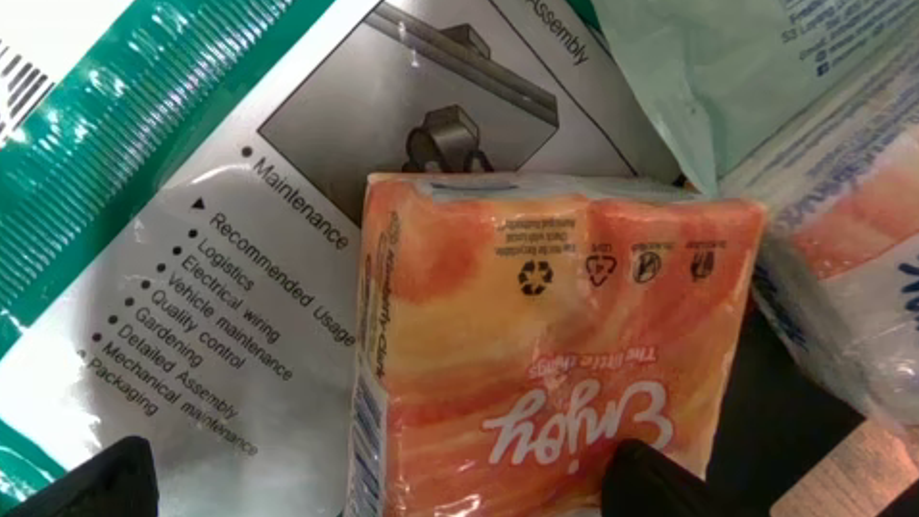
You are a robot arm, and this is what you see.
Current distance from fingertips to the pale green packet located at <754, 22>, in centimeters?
Looks like 8.4 cm.
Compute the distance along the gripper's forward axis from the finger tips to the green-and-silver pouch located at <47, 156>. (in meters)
Estimated 0.017 m.
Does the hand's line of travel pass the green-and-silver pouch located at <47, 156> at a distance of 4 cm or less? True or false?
False
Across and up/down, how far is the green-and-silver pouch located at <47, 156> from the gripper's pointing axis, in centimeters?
Go 4.7 cm left and 4.5 cm up.
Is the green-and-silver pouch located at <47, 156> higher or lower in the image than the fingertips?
In the image, the green-and-silver pouch located at <47, 156> appears higher than the fingertips.
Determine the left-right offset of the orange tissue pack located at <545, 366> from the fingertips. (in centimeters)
Something like 2.3 cm right.
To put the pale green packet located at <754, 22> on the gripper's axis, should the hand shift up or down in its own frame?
Go up.
